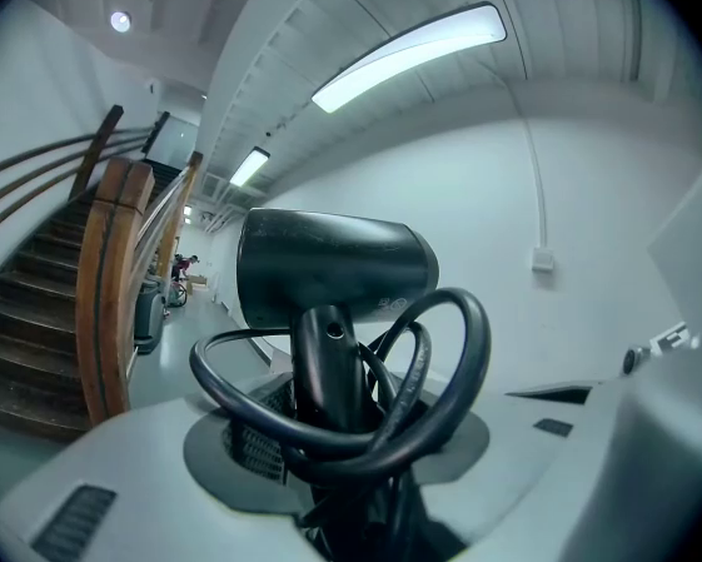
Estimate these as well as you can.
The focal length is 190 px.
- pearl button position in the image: Can't see any pearl button
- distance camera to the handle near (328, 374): 92 mm
